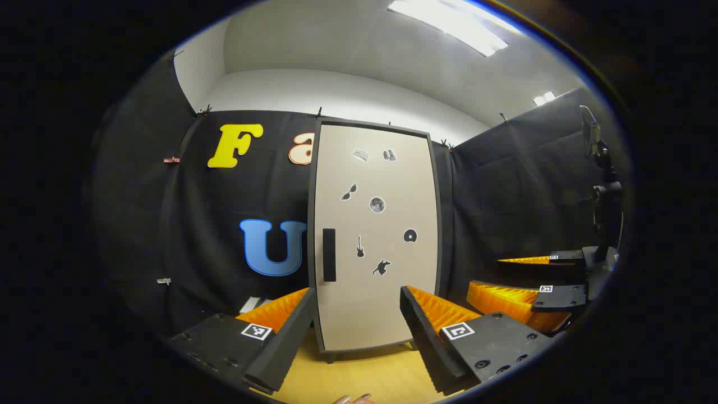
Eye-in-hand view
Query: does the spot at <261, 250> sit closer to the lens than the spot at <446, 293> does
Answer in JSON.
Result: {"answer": true}
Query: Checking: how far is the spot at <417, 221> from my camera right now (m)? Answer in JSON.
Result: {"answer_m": 0.497}
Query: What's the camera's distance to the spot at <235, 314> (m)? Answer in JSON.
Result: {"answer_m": 0.617}
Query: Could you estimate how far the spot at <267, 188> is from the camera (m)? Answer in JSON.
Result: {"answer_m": 0.836}
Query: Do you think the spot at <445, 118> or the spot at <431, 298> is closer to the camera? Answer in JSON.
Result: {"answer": "spot at <431, 298>"}
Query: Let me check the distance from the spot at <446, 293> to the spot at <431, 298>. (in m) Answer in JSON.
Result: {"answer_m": 1.302}
